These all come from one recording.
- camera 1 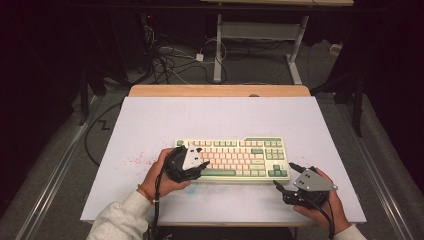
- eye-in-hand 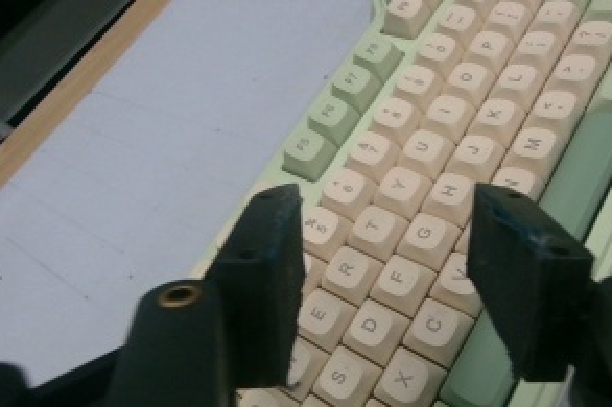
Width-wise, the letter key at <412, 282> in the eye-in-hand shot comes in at 16 mm.
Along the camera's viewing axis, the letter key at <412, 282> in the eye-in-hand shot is 152 mm out.
